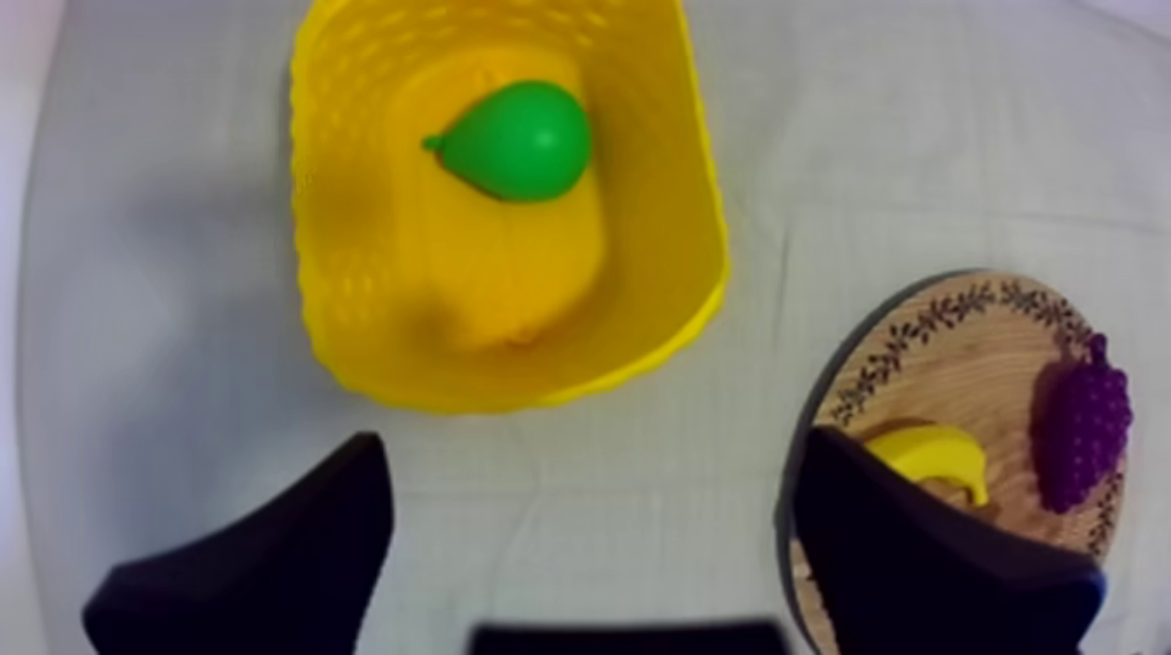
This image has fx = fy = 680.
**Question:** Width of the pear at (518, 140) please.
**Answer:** approximately 7.4 centimeters

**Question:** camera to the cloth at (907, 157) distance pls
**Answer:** approximately 43.5 centimeters

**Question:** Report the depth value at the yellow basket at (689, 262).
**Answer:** approximately 31.9 centimeters

